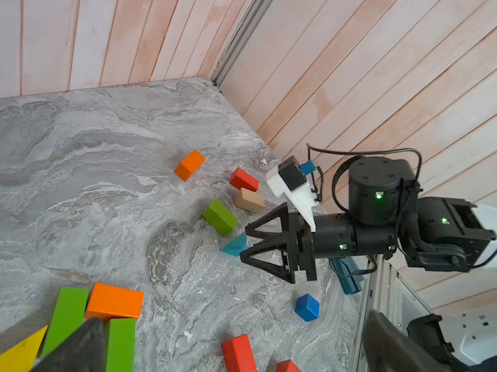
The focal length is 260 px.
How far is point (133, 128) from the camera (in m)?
0.514
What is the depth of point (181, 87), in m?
0.685
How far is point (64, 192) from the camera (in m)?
0.373
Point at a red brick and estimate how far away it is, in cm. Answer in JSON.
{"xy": [236, 348], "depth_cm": 35.5}
